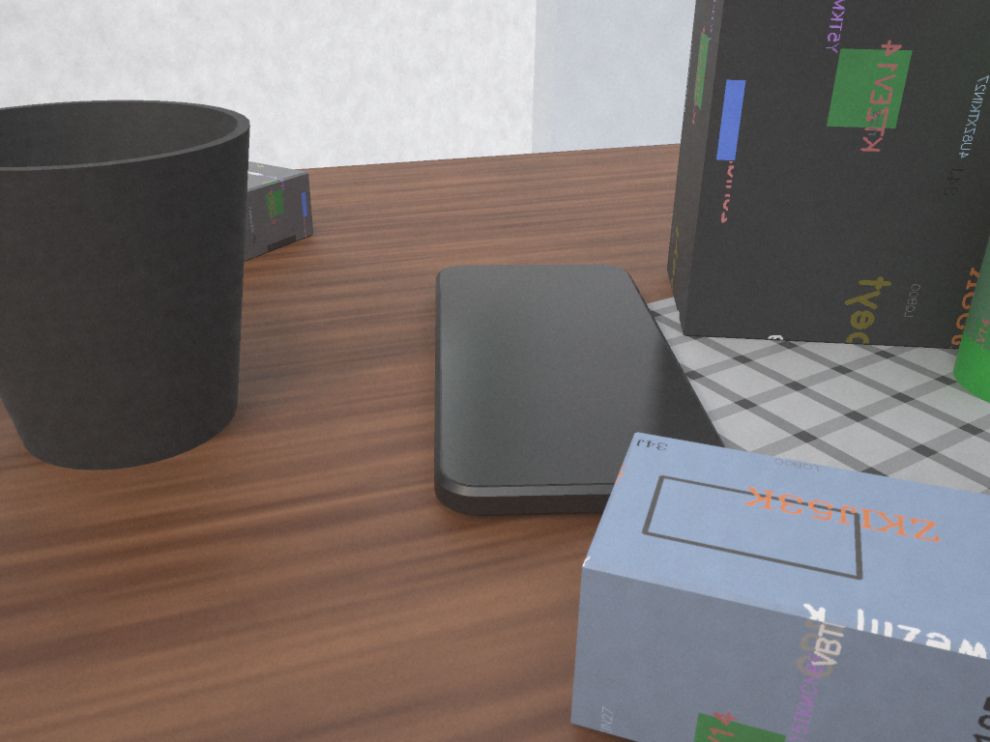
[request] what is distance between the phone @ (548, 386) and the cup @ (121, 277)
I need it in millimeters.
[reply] 114 millimetres.
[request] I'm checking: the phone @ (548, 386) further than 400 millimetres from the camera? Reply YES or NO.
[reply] NO.
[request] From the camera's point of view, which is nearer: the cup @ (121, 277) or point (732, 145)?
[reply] The cup @ (121, 277).
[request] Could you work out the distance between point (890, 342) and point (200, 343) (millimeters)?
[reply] 220 millimetres.
